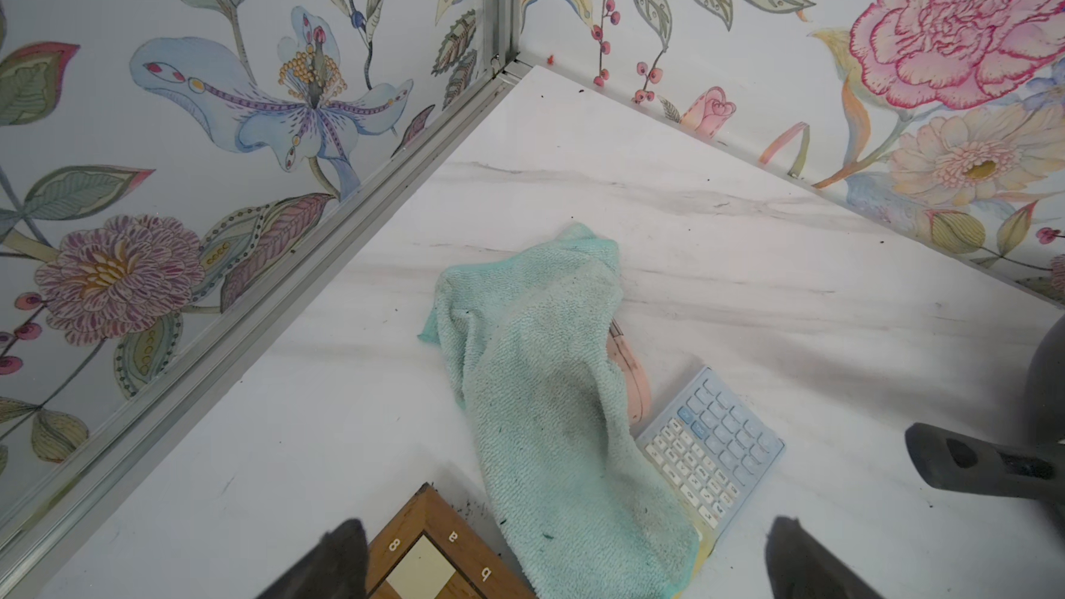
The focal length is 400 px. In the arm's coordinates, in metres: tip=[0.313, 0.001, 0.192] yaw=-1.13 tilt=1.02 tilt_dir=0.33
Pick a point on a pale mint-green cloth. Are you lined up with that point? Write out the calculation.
Pale mint-green cloth: pixel (546, 411)
Going straight down, the gripper lands at: (526, 560)
Gap right in the image ~ 0.009 m
Gap up in the image ~ 0.074 m
Image right, in the arm's axes = (cos(yaw), sin(yaw)) = (cos(-1.13), sin(-1.13)) = (0.427, -0.904)
Image up, in the arm's axes = (-sin(yaw), cos(yaw)) = (0.904, 0.427)
Move = gap right * image right + gap up * image up = 0.009 * (0.427, -0.904) + 0.074 * (0.904, 0.427) = (0.071, 0.023) m
Target = tip + move = (0.313, 0.001) + (0.071, 0.023) = (0.384, 0.024) m
Distance to move = sqrt(0.071**2 + 0.023**2) = 0.075 m
Lined up (within 0.02 m)? 0.075 >= 0.02, so no
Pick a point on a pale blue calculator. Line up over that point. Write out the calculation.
Pale blue calculator: pixel (708, 450)
Going straight down, the gripper lands at: (526, 560)
Gap right in the image ~ 0.127 m
Gap up in the image ~ 0.063 m
Image right, in the arm's axes = (cos(yaw), sin(yaw)) = (cos(-1.13), sin(-1.13)) = (0.427, -0.904)
Image up, in the arm's axes = (-sin(yaw), cos(yaw)) = (0.904, 0.427)
Move = gap right * image right + gap up * image up = 0.127 * (0.427, -0.904) + 0.063 * (0.904, 0.427) = (0.111, -0.088) m
Target = tip + move = (0.313, 0.001) + (0.111, -0.088) = (0.424, -0.087) m
Distance to move = sqrt(0.111**2 + (-0.088)**2) = 0.142 m
Lined up to begin with (within 0.02 m)? 0.142 >= 0.02, so no
